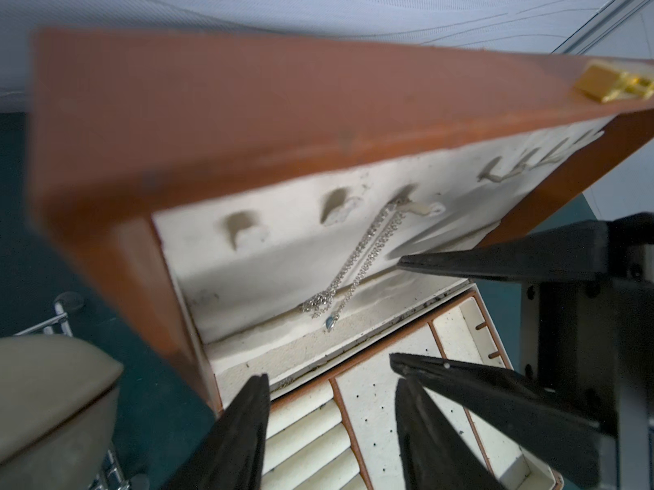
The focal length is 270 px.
The range from the camera to point (615,313) is 87 millimetres.
The range from the camera to point (651,369) is 84 millimetres.
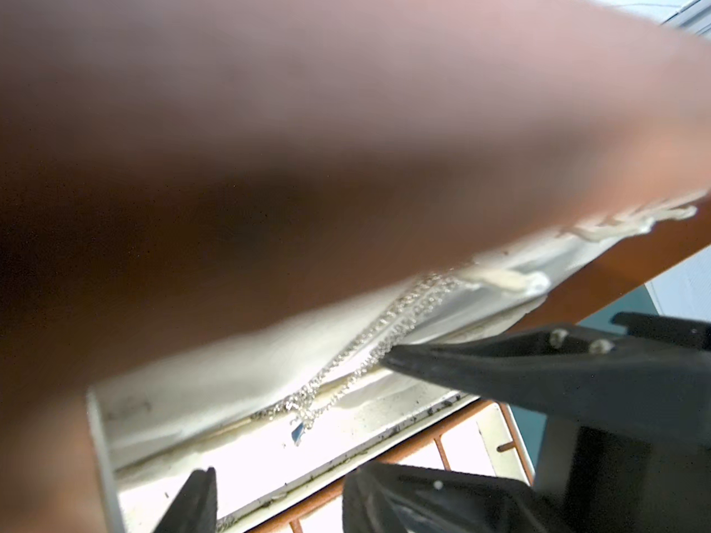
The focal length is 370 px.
The range from the camera to point (401,476) is 123 millimetres.
The range from the camera to point (228,527) is 140 millimetres.
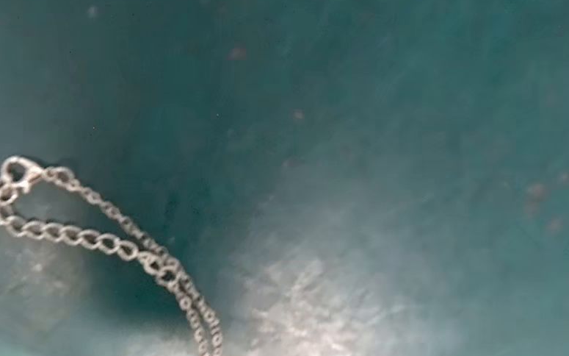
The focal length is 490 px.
The range from the camera to point (80,236) is 100 millimetres.
The range from the camera to point (400,276) is 118 millimetres.
